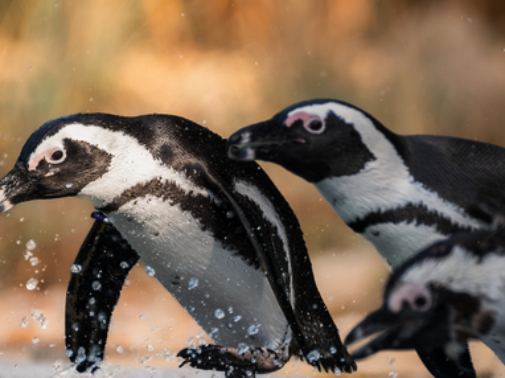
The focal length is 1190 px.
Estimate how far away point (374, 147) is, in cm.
98.4
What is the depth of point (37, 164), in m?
1.053
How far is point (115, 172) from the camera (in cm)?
106.2
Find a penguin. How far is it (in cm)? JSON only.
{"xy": [180, 246], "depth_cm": 108.5}
